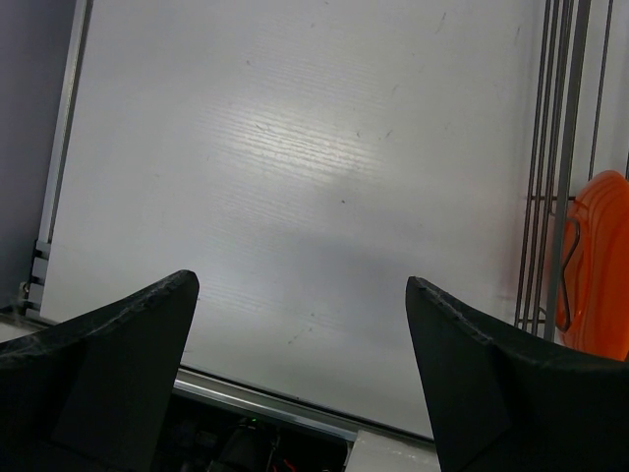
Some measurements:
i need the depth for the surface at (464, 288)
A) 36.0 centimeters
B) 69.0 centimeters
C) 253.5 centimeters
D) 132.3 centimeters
A) 36.0 centimeters
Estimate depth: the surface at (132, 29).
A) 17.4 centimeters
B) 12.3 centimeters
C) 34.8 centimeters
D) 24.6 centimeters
C) 34.8 centimeters
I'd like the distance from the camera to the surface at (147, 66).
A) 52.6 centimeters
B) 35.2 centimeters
B) 35.2 centimeters
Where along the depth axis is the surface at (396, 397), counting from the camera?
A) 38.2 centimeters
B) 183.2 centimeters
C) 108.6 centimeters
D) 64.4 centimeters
A) 38.2 centimeters
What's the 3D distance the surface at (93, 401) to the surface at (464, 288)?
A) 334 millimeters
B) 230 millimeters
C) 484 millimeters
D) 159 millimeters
A) 334 millimeters
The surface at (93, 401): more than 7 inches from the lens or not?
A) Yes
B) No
B) No
